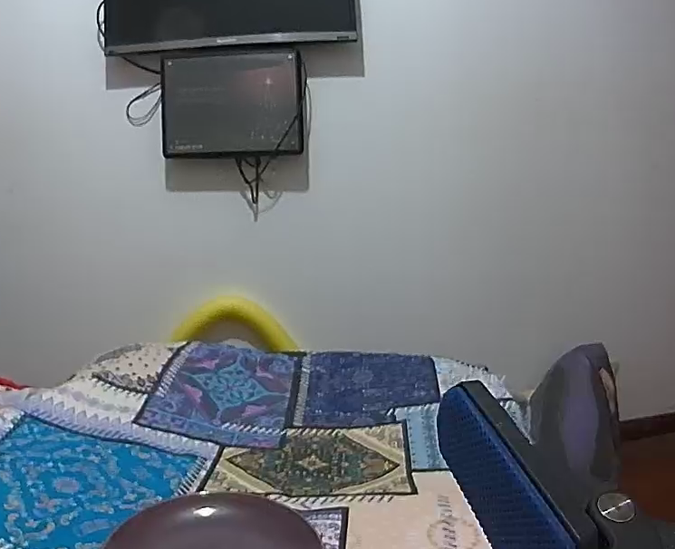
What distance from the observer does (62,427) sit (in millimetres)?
667

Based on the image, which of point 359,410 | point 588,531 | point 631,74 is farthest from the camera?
point 631,74

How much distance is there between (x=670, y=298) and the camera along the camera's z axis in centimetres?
171.0

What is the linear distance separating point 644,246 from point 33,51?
208.0 cm

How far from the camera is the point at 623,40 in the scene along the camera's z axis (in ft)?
5.073

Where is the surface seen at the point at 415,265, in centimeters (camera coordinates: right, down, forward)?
(23.1, -2.3, 164.5)

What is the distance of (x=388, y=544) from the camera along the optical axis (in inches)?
19.56

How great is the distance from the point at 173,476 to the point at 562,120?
1.493m

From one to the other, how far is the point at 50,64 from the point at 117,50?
264 millimetres

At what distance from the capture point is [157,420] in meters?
0.727

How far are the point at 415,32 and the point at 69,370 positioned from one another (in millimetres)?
1516

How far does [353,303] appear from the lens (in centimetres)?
165.9

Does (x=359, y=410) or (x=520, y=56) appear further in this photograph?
(x=520, y=56)

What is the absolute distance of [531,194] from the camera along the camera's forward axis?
1.621 metres

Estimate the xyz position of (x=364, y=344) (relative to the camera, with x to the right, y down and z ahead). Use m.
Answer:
(0.085, 0.209, 1.683)

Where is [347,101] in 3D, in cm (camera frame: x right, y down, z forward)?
(4.0, -48.9, 155.2)

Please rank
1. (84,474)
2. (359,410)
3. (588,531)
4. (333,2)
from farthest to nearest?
1. (333,2)
2. (359,410)
3. (84,474)
4. (588,531)

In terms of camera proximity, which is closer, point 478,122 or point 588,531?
point 588,531

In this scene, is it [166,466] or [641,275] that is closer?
[166,466]

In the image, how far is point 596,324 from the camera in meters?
1.709

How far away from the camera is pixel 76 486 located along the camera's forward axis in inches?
21.21

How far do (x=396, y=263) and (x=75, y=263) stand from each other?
978 millimetres

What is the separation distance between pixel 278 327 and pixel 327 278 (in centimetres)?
20.3
